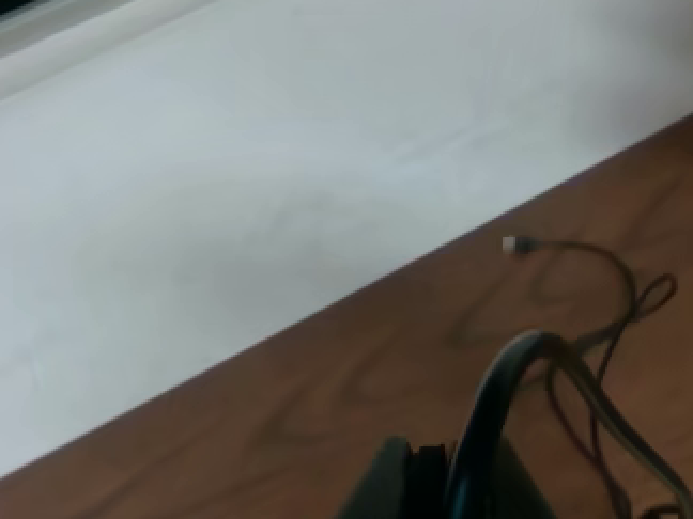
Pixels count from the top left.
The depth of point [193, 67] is 49.9 cm.
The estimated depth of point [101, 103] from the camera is 49.6 cm.
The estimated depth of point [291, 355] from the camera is 72.3 cm.
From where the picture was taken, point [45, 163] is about 51.5 cm away.
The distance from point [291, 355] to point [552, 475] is 28.4 cm.
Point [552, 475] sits 57.1 cm from the camera.
